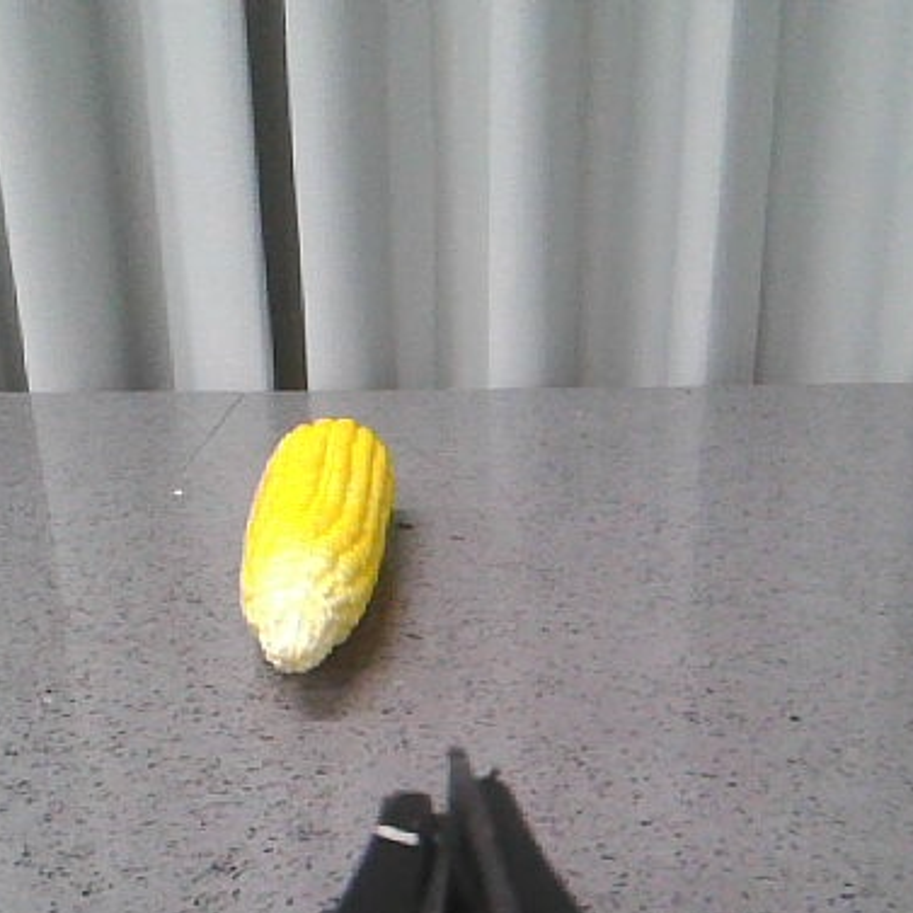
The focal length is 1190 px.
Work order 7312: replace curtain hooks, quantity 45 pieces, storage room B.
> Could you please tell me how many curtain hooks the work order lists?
The work order lists 45 pieces.
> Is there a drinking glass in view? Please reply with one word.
No
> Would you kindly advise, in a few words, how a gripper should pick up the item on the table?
Grip gently across its middle.
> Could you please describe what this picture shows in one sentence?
A yellow ear of corn lies on a speckled grey surface in front of pale grey curtains, with the dark tip of a gripper visible at the bottom.
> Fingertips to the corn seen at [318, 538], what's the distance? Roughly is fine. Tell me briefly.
26 cm in a straight line.
